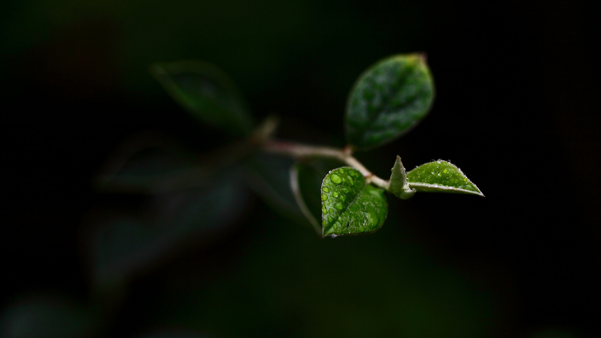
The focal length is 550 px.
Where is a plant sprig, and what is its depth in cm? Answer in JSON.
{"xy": [365, 130], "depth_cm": 9.8}
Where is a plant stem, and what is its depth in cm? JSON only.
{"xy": [323, 153], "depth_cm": 9.5}
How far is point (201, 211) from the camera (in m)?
0.14
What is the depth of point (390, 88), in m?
0.10
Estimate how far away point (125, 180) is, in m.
0.13
